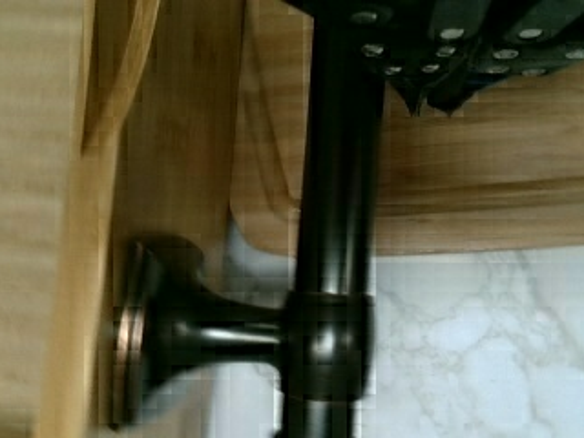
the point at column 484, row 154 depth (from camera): 21cm.
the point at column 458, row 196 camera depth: 21cm.
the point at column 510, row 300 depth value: 22cm.
